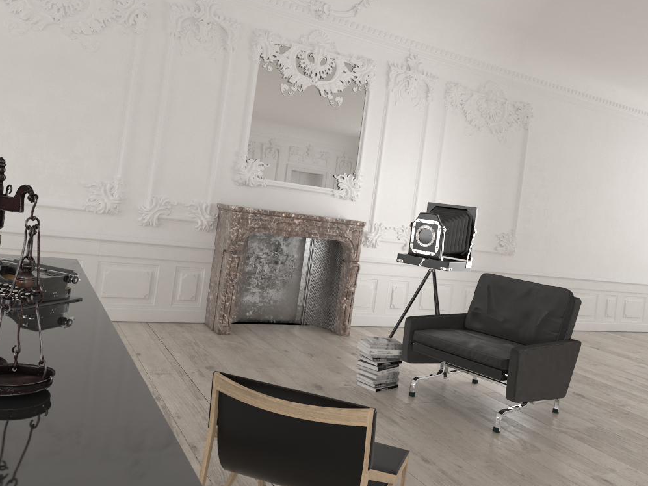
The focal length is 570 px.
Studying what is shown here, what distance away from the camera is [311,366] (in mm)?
4947

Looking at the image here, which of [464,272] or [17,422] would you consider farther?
[464,272]

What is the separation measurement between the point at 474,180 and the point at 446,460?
4.72m

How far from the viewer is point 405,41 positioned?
21.9 ft

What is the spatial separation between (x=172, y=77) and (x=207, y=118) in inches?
20.3

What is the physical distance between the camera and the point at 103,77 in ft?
17.2

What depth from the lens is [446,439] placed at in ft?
12.2

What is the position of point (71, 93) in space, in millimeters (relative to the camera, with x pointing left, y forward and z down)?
(2304, 5144, -1357)

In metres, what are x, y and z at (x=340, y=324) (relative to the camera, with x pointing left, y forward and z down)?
(-0.18, 6.24, 0.87)

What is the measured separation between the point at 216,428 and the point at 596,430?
3.36 meters

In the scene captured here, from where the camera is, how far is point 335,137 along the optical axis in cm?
644

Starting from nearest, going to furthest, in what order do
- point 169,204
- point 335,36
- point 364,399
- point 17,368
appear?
1. point 17,368
2. point 364,399
3. point 169,204
4. point 335,36

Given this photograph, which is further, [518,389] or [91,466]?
[518,389]

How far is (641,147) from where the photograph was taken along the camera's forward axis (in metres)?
8.93

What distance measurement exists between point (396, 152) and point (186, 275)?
2849 mm

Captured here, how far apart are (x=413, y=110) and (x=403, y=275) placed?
2.02m

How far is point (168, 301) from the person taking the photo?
19.0ft

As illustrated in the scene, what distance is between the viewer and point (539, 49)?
24.2ft

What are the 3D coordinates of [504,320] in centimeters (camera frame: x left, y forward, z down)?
(-145, 466, 62)

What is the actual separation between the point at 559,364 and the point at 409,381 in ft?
3.97

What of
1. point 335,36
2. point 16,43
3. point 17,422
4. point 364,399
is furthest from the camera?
point 335,36

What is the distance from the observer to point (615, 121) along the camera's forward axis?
28.2ft

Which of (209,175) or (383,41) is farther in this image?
(383,41)
